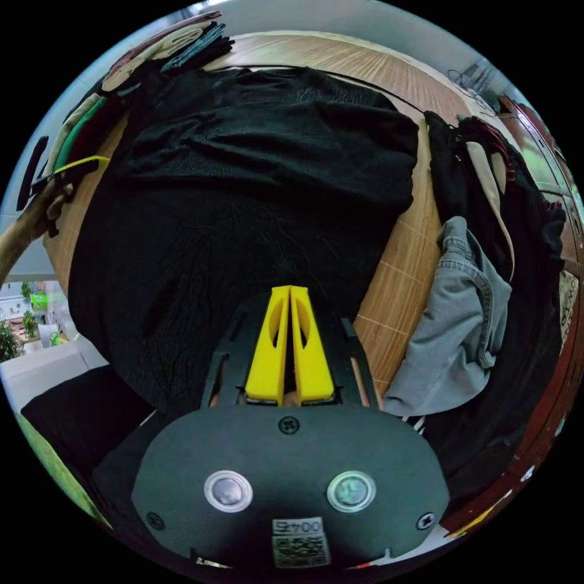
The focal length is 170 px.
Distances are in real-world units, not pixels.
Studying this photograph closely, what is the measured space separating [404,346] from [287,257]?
16.1 centimetres

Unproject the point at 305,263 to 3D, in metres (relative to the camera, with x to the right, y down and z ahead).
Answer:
(0.013, -0.032, 0.159)

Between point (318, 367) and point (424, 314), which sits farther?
point (424, 314)

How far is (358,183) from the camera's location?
14.7cm

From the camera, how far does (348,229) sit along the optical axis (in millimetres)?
156

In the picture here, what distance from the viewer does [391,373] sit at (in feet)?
0.537

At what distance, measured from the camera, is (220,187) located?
0.161 meters

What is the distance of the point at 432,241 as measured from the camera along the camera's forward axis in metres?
0.155

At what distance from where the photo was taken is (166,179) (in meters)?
0.162

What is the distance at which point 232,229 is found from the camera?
0.535 feet

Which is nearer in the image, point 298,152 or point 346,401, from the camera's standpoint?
point 346,401

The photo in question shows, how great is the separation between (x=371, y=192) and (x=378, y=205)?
15mm

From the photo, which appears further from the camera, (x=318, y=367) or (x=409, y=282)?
(x=409, y=282)

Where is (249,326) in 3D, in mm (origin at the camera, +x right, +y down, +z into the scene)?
(-22, 16, 86)

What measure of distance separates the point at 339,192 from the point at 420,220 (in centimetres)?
10.4

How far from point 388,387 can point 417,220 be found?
0.647ft

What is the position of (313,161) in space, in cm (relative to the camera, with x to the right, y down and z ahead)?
(2.4, -14.8, 15.1)

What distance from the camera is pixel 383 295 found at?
6.29 inches

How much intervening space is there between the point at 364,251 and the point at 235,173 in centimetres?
16.7

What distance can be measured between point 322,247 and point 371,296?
0.229ft

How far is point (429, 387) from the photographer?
0.131 metres
